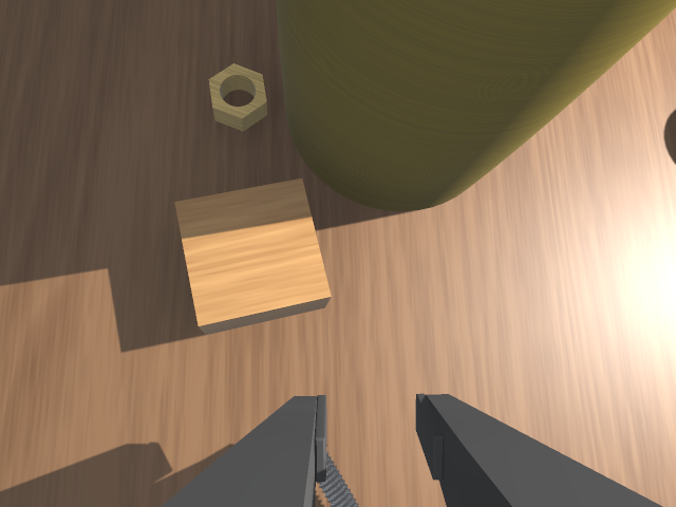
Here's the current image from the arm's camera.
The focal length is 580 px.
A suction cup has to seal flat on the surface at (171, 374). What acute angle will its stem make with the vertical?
0 deg
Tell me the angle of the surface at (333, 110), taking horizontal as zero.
87 deg
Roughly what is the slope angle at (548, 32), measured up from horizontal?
89 deg
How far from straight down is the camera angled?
16 deg
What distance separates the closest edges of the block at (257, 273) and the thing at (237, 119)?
31 mm
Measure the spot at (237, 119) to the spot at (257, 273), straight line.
61 mm
